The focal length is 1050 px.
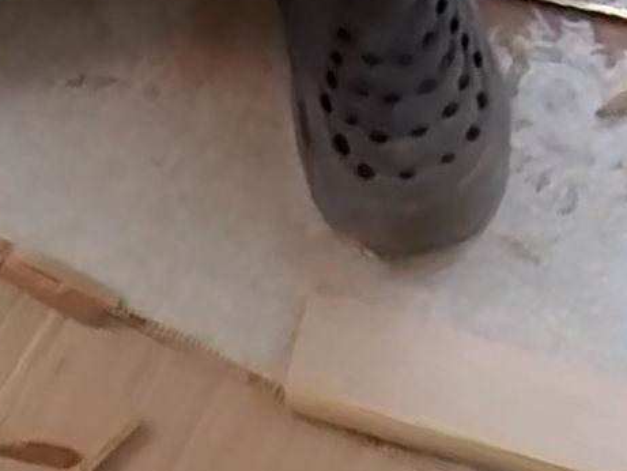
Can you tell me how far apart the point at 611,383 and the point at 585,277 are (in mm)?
64

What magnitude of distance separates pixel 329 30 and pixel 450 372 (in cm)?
20.6

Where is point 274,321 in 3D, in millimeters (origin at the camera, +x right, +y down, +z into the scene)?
(-23, 49, 600)

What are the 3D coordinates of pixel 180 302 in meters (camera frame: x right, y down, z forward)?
(-0.078, 0.039, 0.604)

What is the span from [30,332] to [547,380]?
0.296 metres

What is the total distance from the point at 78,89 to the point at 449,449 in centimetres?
31.2

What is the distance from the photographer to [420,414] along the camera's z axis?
0.596 m

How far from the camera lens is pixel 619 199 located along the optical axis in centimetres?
65.1

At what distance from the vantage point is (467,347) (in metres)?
0.613

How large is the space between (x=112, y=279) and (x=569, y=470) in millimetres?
277

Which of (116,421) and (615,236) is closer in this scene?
(116,421)

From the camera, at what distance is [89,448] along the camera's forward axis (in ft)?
1.841

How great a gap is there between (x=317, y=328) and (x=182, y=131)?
154mm

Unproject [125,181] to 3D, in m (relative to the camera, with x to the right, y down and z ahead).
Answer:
(-0.115, -0.033, 0.633)

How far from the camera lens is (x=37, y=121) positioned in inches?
25.14

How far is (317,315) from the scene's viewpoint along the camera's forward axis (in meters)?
0.604

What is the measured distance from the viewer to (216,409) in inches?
22.62

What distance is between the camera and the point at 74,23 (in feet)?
2.200

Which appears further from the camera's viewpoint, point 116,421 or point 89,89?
point 89,89

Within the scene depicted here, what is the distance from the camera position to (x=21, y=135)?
2.087ft
